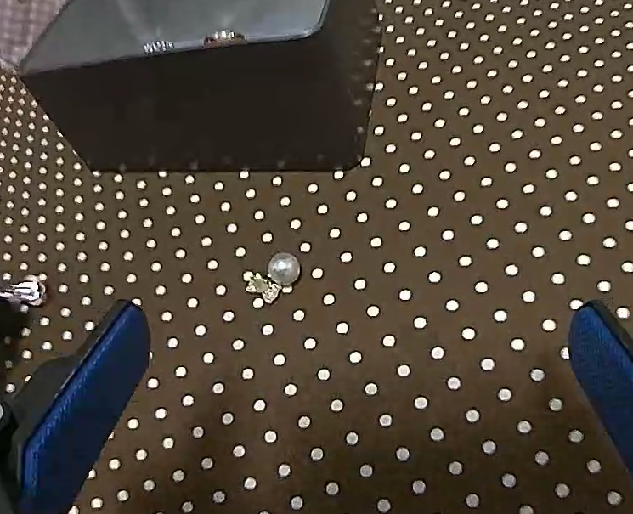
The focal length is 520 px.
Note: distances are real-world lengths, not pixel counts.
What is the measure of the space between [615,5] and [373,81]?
139mm

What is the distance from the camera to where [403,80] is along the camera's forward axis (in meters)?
0.228

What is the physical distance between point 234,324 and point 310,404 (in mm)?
42

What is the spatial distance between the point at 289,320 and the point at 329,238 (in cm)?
3.5

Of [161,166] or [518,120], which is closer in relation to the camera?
[518,120]

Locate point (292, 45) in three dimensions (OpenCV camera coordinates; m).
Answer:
(-0.008, -0.066, 0.156)

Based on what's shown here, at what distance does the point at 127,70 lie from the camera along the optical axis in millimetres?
178

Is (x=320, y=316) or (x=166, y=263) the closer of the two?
(x=320, y=316)

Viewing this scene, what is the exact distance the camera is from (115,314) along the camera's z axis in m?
0.105

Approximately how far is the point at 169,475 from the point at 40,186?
0.568ft

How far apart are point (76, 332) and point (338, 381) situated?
11.2cm

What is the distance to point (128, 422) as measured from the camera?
0.581 feet

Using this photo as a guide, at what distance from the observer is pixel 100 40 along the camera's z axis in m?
0.238

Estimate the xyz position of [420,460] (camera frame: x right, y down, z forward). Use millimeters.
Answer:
(30, 62, 149)

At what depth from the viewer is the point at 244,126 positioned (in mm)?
196

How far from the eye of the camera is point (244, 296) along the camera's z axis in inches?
7.56

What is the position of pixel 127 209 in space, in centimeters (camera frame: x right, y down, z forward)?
(-8.6, -1.9, 22.9)

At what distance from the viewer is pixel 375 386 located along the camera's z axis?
0.537 feet

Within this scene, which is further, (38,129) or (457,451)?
(38,129)

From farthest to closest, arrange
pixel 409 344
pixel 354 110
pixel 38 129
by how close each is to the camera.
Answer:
pixel 38 129
pixel 354 110
pixel 409 344

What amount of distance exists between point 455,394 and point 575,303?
1.94 inches

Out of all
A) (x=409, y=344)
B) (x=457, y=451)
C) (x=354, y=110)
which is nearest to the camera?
(x=457, y=451)

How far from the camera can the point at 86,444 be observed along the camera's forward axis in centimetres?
8.5
